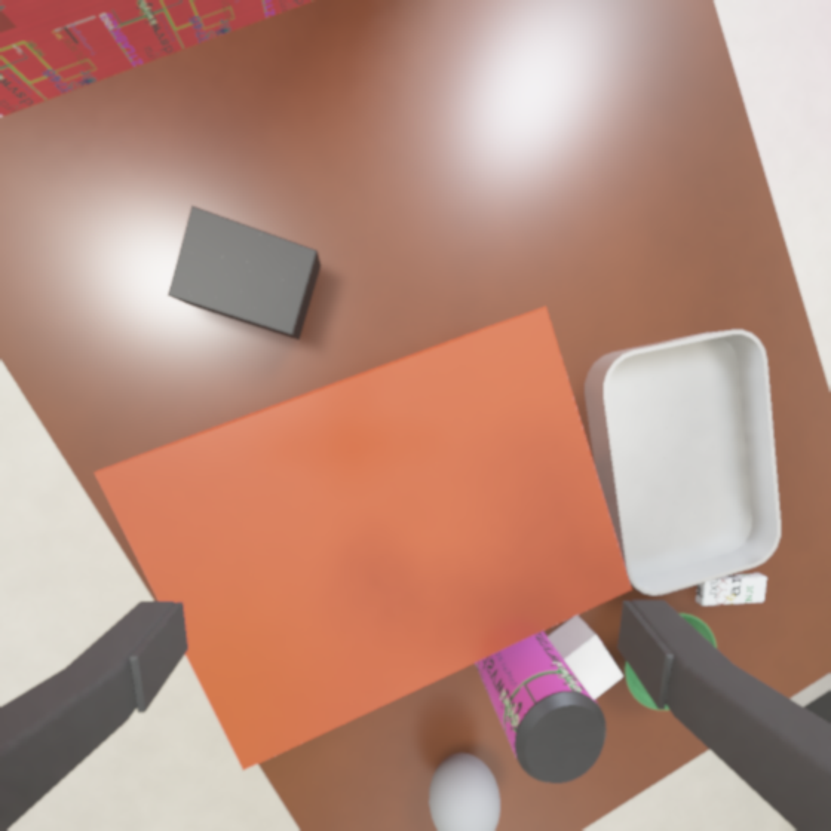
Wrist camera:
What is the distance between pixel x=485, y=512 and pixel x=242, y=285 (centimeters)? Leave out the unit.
20.5

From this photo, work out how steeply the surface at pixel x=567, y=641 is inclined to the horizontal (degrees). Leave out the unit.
90

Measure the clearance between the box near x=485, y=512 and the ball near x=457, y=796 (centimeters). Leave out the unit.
13.4

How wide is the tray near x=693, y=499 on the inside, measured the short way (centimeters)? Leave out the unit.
14.2

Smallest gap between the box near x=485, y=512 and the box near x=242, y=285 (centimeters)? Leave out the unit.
3.8

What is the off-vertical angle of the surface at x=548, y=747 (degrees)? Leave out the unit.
90

